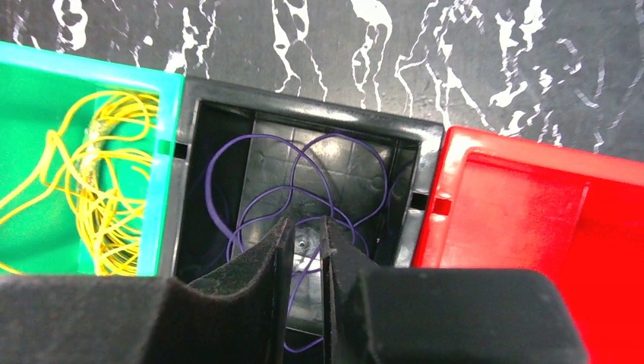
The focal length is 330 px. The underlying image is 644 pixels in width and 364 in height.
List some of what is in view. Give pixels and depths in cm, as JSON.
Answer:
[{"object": "green bin", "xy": [162, 152], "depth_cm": 15.6}, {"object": "black bin", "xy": [304, 114], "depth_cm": 14.7}]

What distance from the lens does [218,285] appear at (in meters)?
0.071

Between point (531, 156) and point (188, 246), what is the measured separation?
165 millimetres

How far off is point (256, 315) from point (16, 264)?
21.5 cm

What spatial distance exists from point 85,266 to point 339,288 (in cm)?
26.2

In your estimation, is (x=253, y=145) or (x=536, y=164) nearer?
(x=536, y=164)

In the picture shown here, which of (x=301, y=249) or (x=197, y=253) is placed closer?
(x=197, y=253)

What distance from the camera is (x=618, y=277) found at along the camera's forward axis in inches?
6.68

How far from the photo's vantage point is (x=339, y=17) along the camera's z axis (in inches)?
8.52

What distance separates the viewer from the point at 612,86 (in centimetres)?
20.1

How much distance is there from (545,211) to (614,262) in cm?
4.5

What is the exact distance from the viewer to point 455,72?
0.211 m

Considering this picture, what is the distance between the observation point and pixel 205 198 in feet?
0.575

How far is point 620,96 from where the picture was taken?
0.201m

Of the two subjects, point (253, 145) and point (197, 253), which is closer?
point (197, 253)

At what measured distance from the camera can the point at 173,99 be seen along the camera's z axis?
0.153m

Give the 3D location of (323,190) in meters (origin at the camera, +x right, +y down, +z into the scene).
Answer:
(0.000, 0.004, 0.226)

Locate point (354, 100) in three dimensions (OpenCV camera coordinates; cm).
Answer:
(2.1, -5.7, 22.0)
